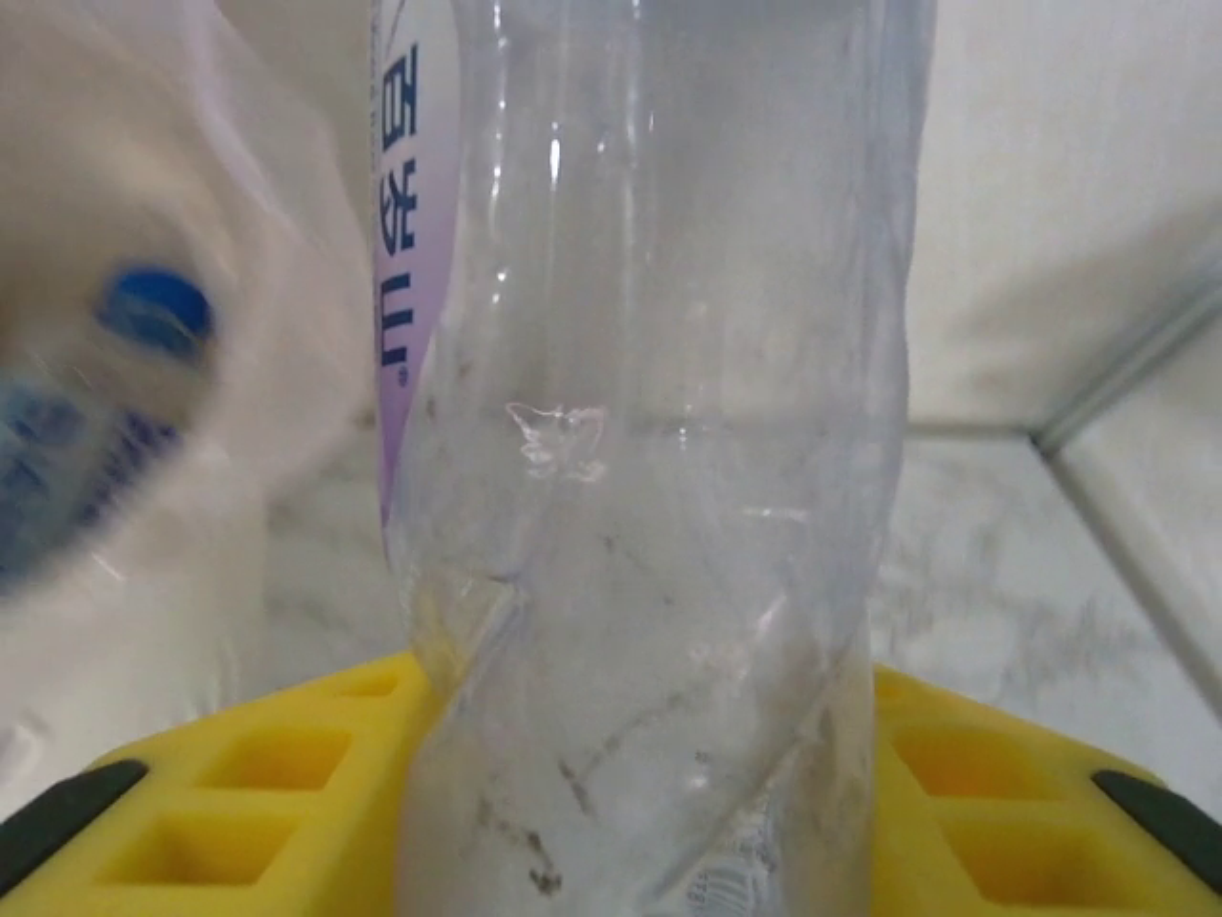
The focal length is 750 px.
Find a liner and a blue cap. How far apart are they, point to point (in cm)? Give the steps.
Liner: at (115, 174), depth: about 25.0 cm
Blue cap: at (151, 306), depth: about 25.3 cm
Gap across the image: about 4.5 cm
Depth gap = 25.3 - 25.0 = 0.3 cm
Distance = sqrt(gap across the image^2 + depth gap^2) = sqrt(4.5^2 + 0.3^2) = 4.5 cm
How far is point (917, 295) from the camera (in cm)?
57.3
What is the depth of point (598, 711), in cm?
6.6
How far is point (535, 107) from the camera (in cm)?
8.4
